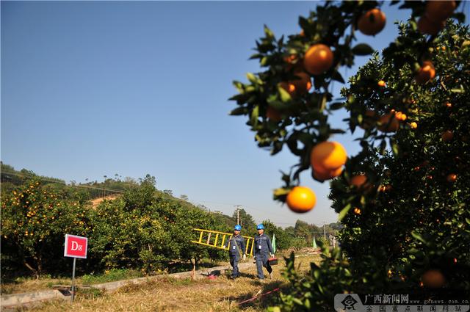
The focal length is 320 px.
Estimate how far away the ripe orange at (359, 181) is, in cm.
195.1
